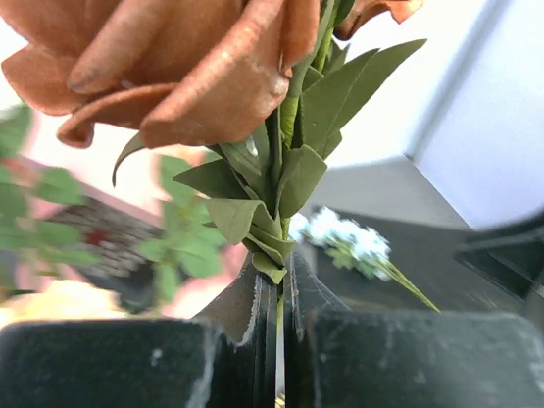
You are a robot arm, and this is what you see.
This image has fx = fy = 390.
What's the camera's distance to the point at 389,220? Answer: 92.0 centimeters.
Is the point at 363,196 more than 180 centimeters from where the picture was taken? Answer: No.
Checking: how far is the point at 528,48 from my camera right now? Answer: 80.6 centimeters.
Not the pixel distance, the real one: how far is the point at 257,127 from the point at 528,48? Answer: 95.3 centimeters.
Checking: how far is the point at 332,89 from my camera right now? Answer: 11.1 centimeters.
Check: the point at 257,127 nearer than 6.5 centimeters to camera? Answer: No.
